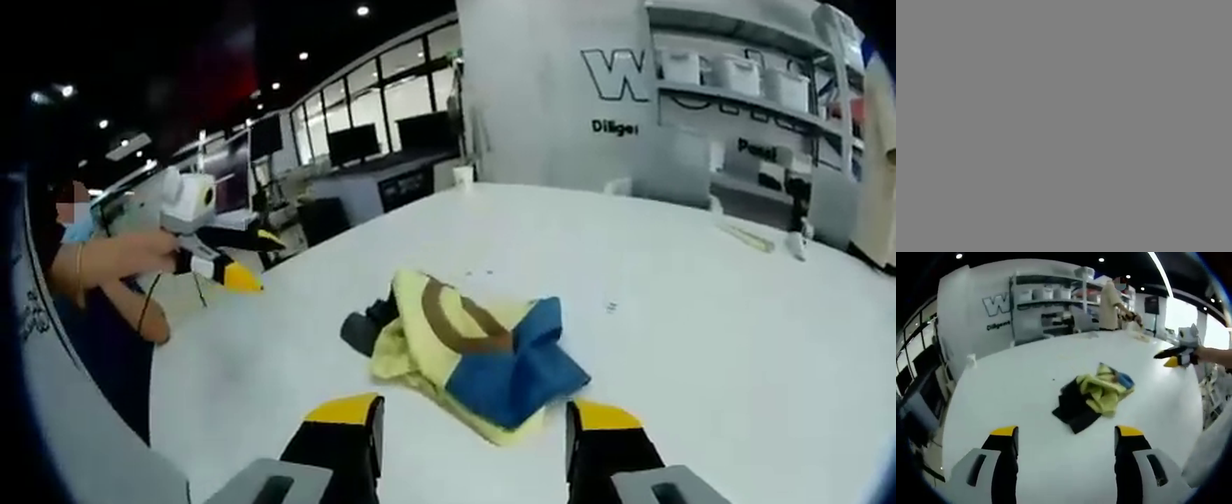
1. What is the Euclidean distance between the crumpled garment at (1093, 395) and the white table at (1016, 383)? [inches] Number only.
11.8
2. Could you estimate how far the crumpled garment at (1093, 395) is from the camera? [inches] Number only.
13.1
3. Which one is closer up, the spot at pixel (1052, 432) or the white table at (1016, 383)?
spot at pixel (1052, 432)
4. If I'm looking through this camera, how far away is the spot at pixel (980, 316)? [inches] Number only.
58.8
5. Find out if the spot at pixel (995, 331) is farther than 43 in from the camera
Yes.
